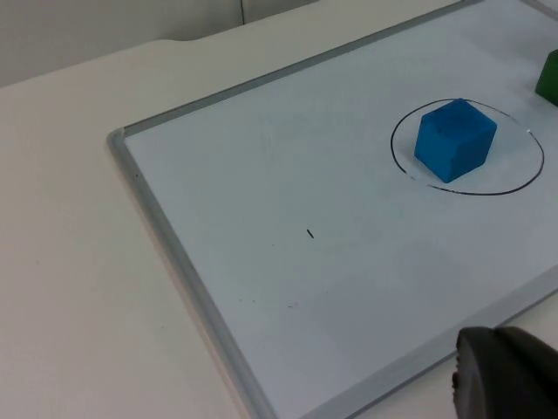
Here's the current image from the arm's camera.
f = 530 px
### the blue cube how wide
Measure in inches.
2.9 in

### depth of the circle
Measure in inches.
20.1 in

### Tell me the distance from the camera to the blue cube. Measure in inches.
19.0 in

